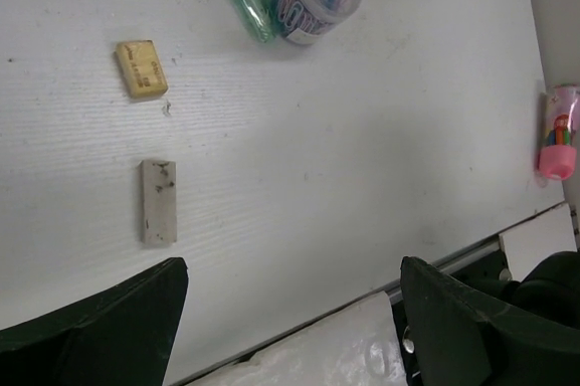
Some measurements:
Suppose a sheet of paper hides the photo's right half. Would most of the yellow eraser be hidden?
no
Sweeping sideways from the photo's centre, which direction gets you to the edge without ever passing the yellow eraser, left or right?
right
